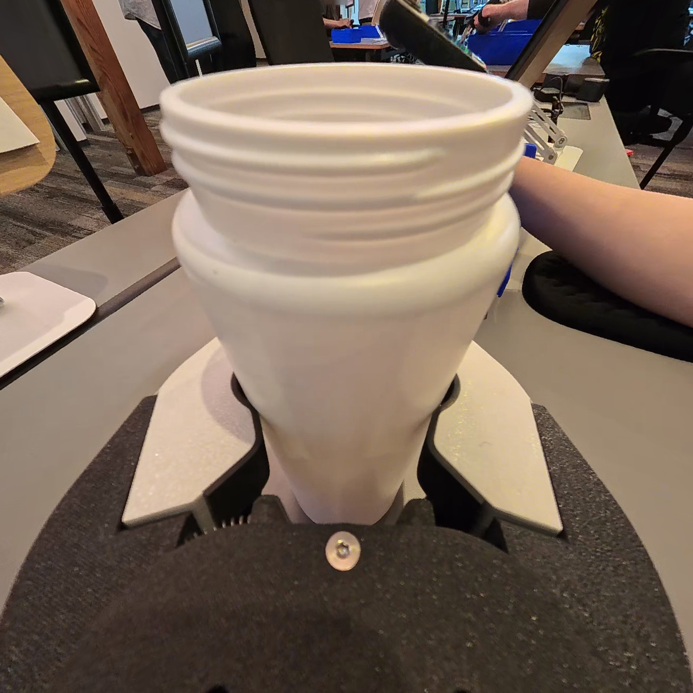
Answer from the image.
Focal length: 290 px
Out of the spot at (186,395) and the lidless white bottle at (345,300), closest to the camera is the lidless white bottle at (345,300).
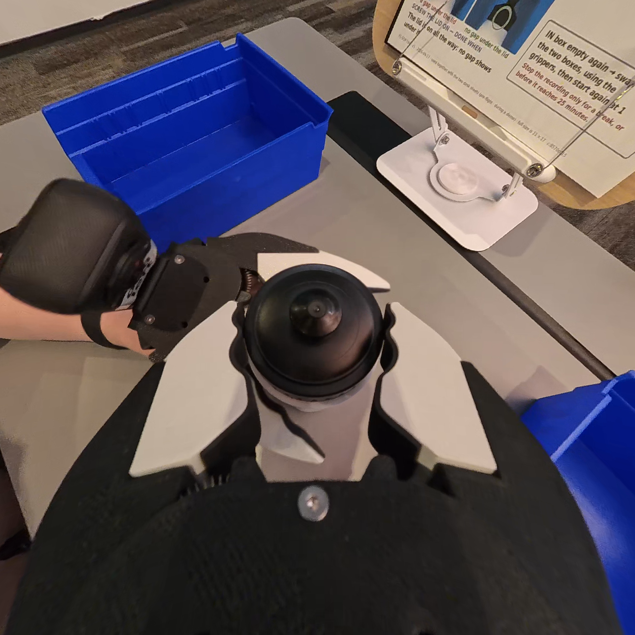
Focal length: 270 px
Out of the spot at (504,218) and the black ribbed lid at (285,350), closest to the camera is the black ribbed lid at (285,350).
